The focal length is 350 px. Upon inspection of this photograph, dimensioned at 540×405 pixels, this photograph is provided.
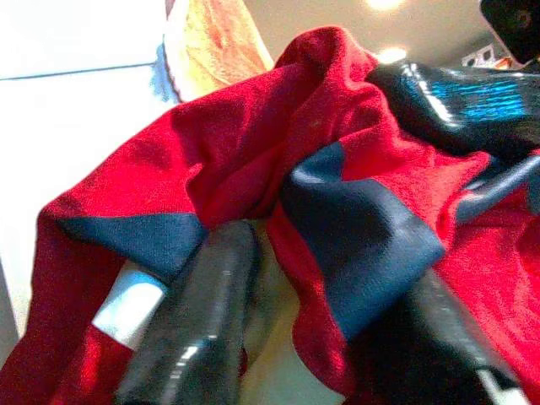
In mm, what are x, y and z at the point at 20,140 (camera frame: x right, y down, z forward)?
(-195, -48, 263)

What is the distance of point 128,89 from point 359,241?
0.277m

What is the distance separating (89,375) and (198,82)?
26.3 cm

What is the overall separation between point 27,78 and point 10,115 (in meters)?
0.031

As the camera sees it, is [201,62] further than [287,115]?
Yes

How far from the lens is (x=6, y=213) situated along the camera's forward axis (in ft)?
0.859

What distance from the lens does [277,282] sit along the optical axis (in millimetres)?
82

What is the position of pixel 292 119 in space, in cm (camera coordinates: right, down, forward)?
(0.5, -2.3, 9.4)

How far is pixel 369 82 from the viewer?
0.097 metres

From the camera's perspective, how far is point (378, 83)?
9.5cm

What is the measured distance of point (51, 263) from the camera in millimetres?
94

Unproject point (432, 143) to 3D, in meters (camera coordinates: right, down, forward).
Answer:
(0.042, -0.015, 0.089)

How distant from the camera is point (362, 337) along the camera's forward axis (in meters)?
0.062

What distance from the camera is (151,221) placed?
3.49 inches

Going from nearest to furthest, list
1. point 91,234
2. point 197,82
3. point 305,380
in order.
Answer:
1. point 305,380
2. point 91,234
3. point 197,82

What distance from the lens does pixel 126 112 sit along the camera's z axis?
28.5 centimetres

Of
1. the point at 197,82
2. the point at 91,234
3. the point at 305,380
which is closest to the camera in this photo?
the point at 305,380

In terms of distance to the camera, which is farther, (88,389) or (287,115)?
(287,115)

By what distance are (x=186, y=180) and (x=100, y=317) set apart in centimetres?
4.1

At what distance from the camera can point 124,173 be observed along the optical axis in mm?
95

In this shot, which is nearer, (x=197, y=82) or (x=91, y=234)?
(x=91, y=234)

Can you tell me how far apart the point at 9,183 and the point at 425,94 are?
299 millimetres

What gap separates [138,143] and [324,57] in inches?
2.29
